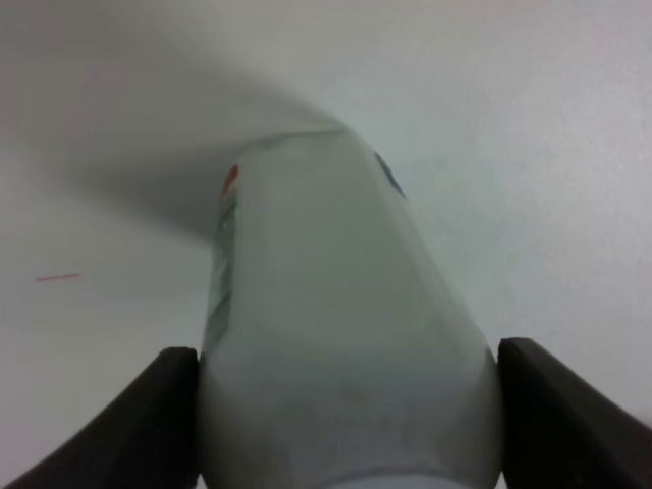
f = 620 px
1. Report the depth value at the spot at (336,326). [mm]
97
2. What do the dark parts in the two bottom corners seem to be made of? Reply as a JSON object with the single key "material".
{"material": "rubber or plastic"}
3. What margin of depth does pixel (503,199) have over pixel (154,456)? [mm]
126
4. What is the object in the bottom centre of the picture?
It is a smooth, pale grey object, possibly a container, with small red and dark markings along its sides.
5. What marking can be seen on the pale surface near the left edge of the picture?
A short, thin red line
